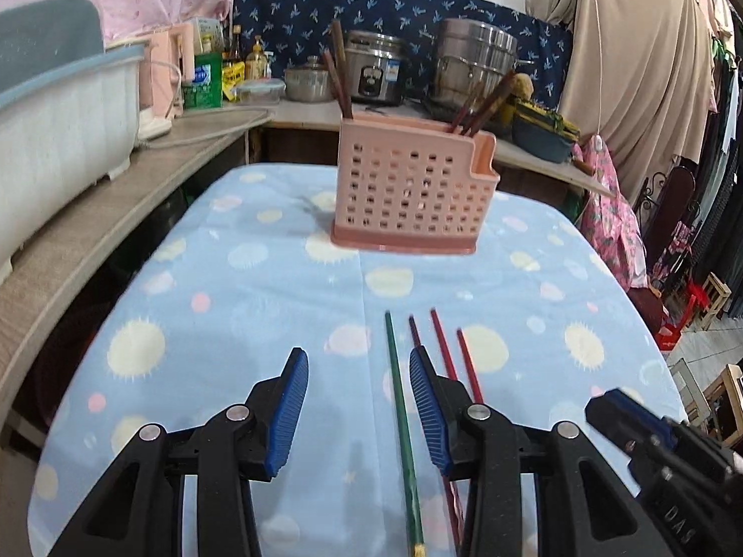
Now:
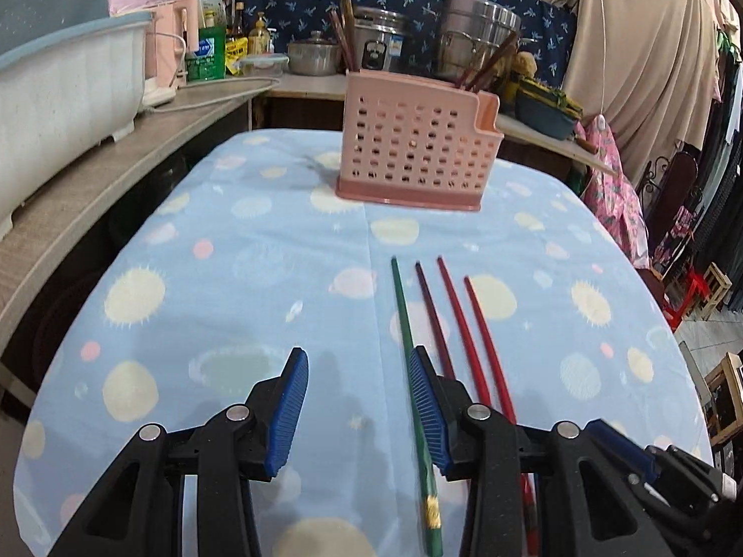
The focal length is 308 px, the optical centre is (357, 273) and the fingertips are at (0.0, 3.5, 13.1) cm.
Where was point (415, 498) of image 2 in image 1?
[404, 545]
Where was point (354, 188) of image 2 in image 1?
[349, 235]
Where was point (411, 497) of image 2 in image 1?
[400, 545]
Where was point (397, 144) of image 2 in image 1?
[392, 192]
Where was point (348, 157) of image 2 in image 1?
[343, 204]
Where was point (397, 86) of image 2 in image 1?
[391, 134]
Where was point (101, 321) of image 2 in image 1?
[105, 372]
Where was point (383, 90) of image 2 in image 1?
[376, 138]
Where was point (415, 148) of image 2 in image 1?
[410, 195]
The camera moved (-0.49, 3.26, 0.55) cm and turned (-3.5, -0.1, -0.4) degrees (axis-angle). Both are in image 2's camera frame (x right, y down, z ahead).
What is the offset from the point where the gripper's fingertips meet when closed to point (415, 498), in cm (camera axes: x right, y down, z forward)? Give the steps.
Same point in image 1: (404, 545)
Lens distortion: too large to triangulate
Depth: about 13.8 cm
Right of the camera: about 3.3 cm
Down from the camera: about 12.8 cm
Offset = (right, down, depth) - fingertips = (3.3, 12.8, 13.8) - (0.0, 3.5, 13.1) = (3.3, 9.3, 0.7) cm
Between the fingers? no
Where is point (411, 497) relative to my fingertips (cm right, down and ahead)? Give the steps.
Same point in image 1: (400, 545)
Lens distortion: too large to triangulate
Depth: about 13.9 cm
Right of the camera: about 3.0 cm
Down from the camera: about 12.7 cm
Offset = (right, down, depth) - fingertips = (3.0, 12.7, 13.9) - (0.0, 3.5, 13.1) = (3.0, 9.2, 0.8) cm
Between the fingers? no
